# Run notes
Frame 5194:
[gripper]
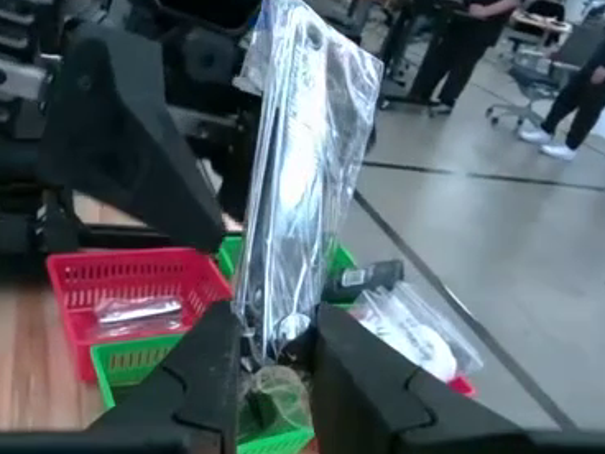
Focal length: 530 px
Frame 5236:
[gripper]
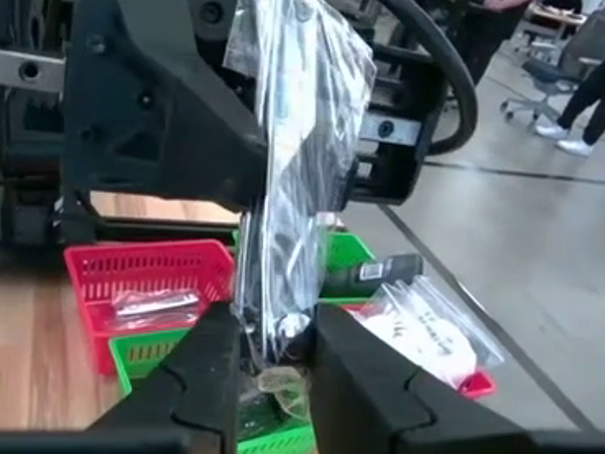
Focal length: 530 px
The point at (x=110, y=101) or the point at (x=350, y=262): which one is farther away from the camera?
When the point at (x=110, y=101) and the point at (x=350, y=262) are compared by camera distance, the farther is the point at (x=350, y=262).

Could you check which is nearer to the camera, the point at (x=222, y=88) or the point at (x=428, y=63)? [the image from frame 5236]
In the depth comparison of the point at (x=222, y=88) and the point at (x=428, y=63), the closer one is the point at (x=222, y=88).

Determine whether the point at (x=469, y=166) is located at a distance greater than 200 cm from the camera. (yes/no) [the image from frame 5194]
yes

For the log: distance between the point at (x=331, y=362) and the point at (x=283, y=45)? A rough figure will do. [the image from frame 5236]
The distance of the point at (x=331, y=362) from the point at (x=283, y=45) is about 6 cm.

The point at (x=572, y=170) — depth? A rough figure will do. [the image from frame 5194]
From the lens, the point at (x=572, y=170) is about 510 cm away.

